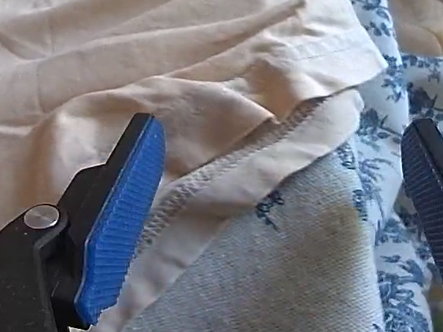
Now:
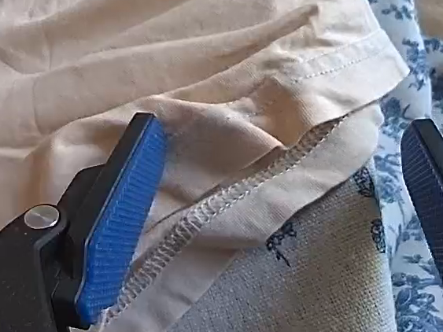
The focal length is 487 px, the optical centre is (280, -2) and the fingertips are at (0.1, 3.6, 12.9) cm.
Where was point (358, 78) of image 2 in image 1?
[341, 64]
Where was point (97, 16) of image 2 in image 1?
[99, 8]
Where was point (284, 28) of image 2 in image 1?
[274, 18]
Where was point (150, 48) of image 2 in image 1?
[150, 35]
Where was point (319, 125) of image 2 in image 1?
[306, 101]
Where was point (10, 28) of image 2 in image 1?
[14, 18]
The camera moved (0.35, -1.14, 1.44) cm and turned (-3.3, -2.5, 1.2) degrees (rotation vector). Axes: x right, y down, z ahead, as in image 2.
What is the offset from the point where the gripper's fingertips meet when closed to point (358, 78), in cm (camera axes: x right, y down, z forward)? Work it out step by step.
In image 1: (341, 64)
Lens distortion: small
Corrected for the turn = (341, 64) rotated by (3.3, 2.5, -1.2) degrees = (363, 34)
Parallax in y = 34 - 78 = -44 px
Pixels from centre = 34 - (-2) = 36 px
Depth = (focal length · move down - pixels from centre · move ahead) / parallax = (487 · (-1.14) - 36 · 1.44) / (-44) = (-555.18 - 51.84) / (-44) = -607.02 / (-44) = 13.8 cm
Right of the camera = (x - centre x) · depth / focal length = (358 - 280) · 13.8 / 487 = 2.2 cm
Down from the camera = (y - centre y) · depth / focal length = (78 - (-2)) · 13.8 / 487 = 2.3 cm
From the fingertips = (right, down, depth) - fingertips = (2.2, 2.3, 13.8) - (0.1, 3.6, 12.9) = (2.1, -1.3, 0.9) cm
Would the fingertips close on that exact spot? maybe
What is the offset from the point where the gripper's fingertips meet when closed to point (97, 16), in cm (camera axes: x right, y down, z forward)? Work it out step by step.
In image 1: (99, 8)
Lens distortion: large, but it mostly cancels out here
Corrected for the turn = (99, 8) rotated by (3.3, 2.5, -1.2) degrees = (123, -16)
Parallax in y = -16 - 16 = -32 px
Pixels from centre = -16 - (-2) = -14 px
Depth = (focal length · move down - pixels from centre · move ahead) / parallax = (487 · (-1.14) - (-14) · 1.44) / (-32) = (-555.18 - (-20.16)) / (-32) = -535.02 / (-32) = 16.7 cm
Right of the camera ≈ -6.6 cm
Down from the camera ≈ 0.7 cm
From the fingertips = (right, down, depth) - fingertips = (-6.6, 0.7, 16.7) - (0.1, 3.6, 12.9) = (-6.7, -2.9, 3.8) cm
Would the fingertips close on that exact spot? no
